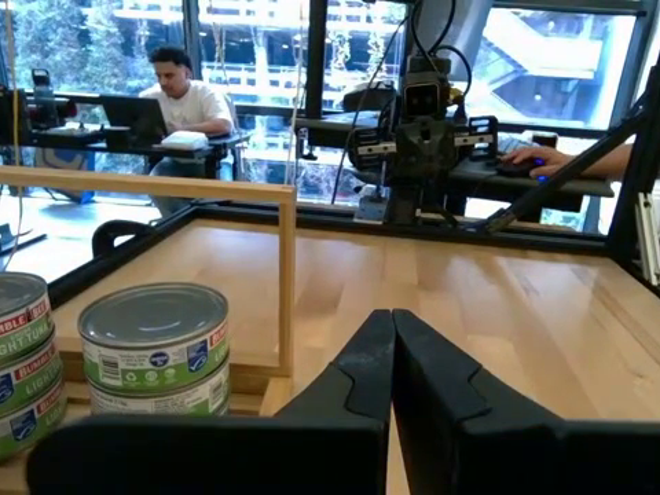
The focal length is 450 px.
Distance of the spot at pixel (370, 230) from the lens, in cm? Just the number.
69
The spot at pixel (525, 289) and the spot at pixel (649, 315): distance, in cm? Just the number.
13
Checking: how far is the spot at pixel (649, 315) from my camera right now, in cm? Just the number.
48
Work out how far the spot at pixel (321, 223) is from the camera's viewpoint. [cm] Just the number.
69
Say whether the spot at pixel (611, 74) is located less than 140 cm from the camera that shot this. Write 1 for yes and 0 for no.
0
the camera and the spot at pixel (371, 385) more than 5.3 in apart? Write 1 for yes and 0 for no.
0
